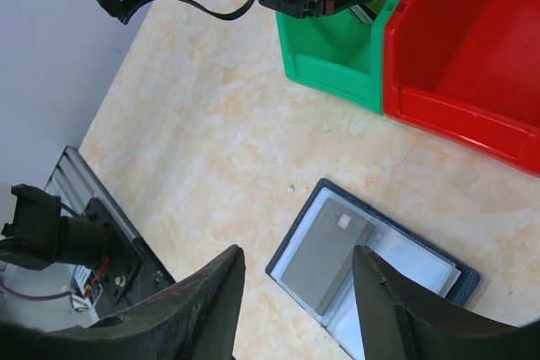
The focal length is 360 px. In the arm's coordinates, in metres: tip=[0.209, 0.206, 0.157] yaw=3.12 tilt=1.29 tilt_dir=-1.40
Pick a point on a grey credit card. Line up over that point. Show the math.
Grey credit card: pixel (339, 230)
Spot straight below the gripper: (414, 290)
Offset right in the image ~ -0.053 m
Offset up in the image ~ 0.050 m
Image right, in the arm's axes = (cos(yaw), sin(yaw)) = (cos(3.12), sin(3.12)) = (-1.000, 0.022)
Image up, in the arm's axes = (-sin(yaw), cos(yaw)) = (-0.022, -1.000)
Move = offset right * image right + offset up * image up = -0.053 * (-1.000, 0.022) + 0.050 * (-0.022, -1.000) = (0.052, -0.051) m
Goal = tip + move = (0.209, 0.206) + (0.052, -0.051) = (0.261, 0.155) m
Length of the move = sqrt(0.052**2 + (-0.051)**2) = 0.073 m
Lined up already (within 0.02 m)? 0.073 >= 0.02, so no
